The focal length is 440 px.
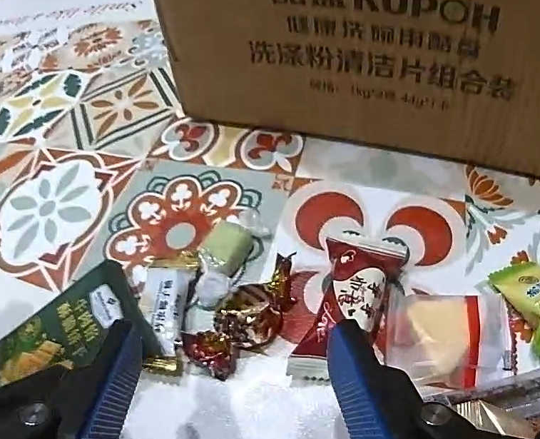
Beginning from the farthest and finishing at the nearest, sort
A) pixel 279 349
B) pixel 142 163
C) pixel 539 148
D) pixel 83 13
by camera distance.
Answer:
pixel 83 13 > pixel 142 163 > pixel 539 148 > pixel 279 349

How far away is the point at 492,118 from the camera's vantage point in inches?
7.67

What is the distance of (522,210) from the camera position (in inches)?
8.02

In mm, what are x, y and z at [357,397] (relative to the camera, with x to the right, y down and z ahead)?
(21, 41, 94)

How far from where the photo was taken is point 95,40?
0.379 metres

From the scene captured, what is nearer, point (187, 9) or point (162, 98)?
point (187, 9)

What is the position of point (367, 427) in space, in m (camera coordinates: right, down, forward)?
(0.022, 0.044, 0.086)

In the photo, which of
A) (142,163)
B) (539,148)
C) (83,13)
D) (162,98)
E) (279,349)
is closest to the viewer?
(279,349)

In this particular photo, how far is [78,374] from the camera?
89 mm

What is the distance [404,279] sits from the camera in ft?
0.619

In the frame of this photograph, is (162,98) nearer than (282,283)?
No

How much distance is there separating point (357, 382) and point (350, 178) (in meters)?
0.148

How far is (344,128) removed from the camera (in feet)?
0.772

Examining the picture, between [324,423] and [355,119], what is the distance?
15.2 centimetres

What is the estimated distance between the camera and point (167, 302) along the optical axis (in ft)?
0.587

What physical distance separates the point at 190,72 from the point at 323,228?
0.115 metres

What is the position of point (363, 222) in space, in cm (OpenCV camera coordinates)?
(4.5, 0.1, 21.0)

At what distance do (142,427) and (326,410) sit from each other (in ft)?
0.237

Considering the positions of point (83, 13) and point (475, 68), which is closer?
point (475, 68)

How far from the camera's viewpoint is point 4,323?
18.9cm

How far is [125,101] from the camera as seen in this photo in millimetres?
298

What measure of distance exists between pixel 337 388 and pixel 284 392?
5.5cm

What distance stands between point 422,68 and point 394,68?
14 millimetres
